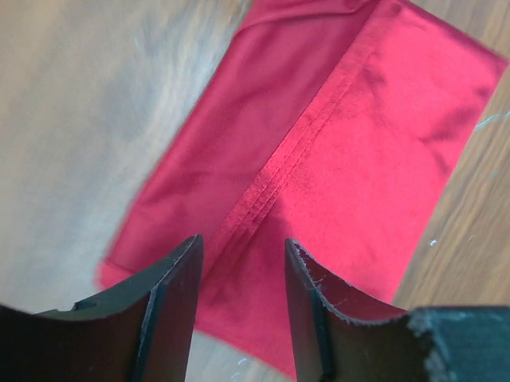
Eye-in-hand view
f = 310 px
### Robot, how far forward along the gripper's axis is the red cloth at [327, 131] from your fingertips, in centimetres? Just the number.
7.8

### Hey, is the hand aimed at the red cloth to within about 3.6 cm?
no

